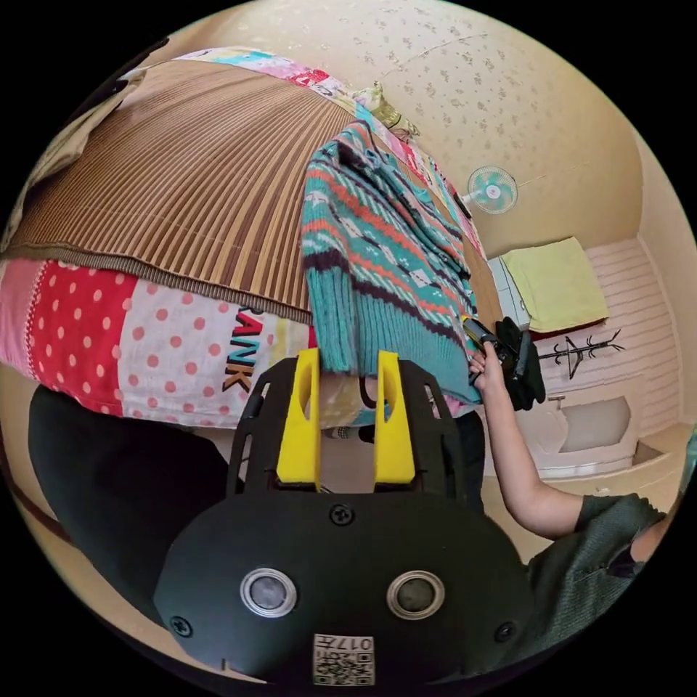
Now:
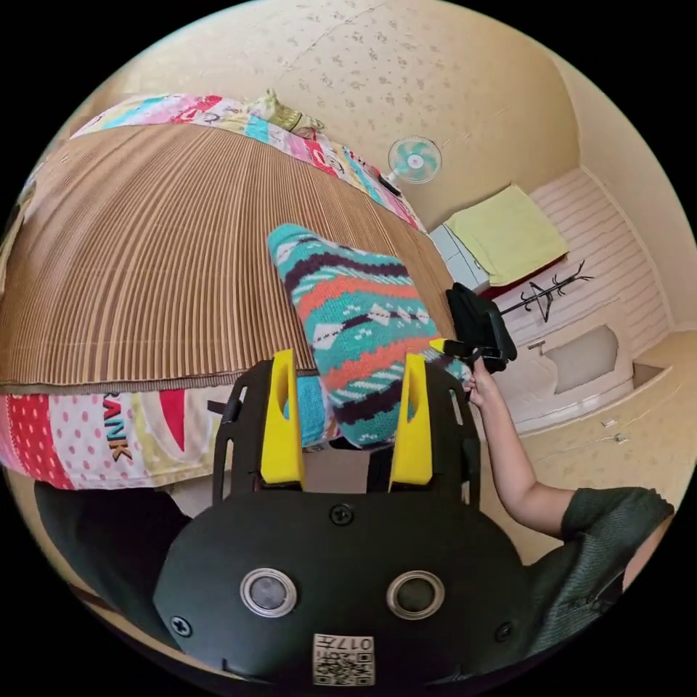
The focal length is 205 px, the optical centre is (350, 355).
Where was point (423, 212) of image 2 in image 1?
[487, 241]
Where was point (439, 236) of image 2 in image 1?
[494, 267]
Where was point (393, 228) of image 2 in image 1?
[466, 250]
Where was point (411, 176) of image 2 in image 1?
[486, 205]
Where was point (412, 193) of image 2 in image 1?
[482, 220]
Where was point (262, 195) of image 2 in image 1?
hidden
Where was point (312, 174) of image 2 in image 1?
[412, 179]
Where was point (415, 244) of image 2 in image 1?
[480, 270]
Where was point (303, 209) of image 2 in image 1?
hidden
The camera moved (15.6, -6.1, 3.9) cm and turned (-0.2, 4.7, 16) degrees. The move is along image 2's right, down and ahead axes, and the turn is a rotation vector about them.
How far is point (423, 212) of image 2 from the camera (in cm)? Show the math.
Match in image 1: (487, 241)
Lens distortion: too large to triangulate
Depth by eye ≈ 208.7 cm
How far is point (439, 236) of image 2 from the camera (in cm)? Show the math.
Match in image 1: (494, 267)
Lens distortion: too large to triangulate
Depth by eye ≈ 231.2 cm
